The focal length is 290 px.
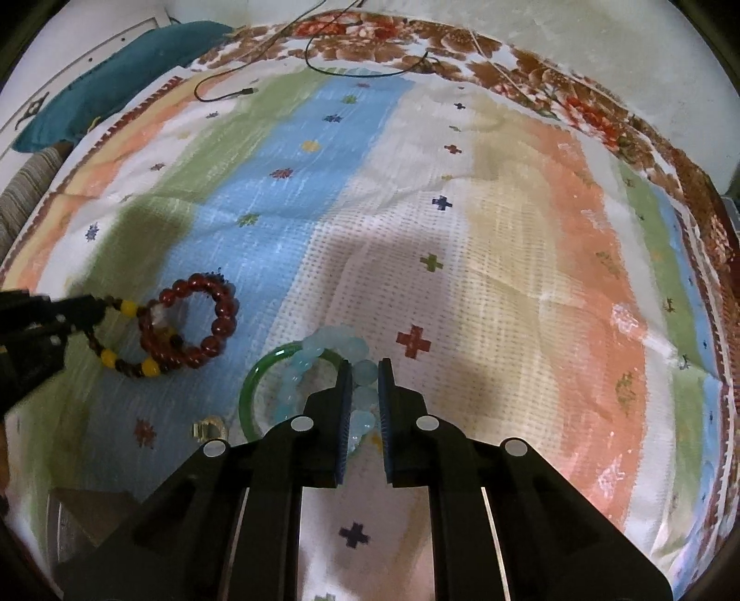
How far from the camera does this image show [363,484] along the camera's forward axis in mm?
126

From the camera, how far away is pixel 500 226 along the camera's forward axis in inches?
8.15

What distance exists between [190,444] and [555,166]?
455mm

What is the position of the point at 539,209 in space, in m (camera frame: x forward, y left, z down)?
(0.226, -0.162, -0.088)

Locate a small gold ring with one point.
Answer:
(209, 428)

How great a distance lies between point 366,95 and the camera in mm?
315

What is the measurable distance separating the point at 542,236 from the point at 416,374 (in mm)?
166

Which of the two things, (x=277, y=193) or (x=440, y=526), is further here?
(x=277, y=193)

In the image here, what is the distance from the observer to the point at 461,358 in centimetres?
15.9

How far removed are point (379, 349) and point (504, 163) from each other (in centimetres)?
24.2

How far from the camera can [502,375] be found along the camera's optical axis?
155 mm

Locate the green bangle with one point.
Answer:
[252, 389]

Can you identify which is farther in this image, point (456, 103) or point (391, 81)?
point (391, 81)

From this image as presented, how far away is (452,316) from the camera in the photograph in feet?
0.560

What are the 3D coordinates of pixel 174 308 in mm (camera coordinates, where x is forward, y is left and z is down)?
(169, 139, 5)

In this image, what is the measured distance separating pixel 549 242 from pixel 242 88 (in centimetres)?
48.1

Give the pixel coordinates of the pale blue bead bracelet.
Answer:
[324,370]

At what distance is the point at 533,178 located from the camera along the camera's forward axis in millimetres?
250

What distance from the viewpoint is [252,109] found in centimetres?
29.4

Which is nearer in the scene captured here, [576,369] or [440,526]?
[440,526]
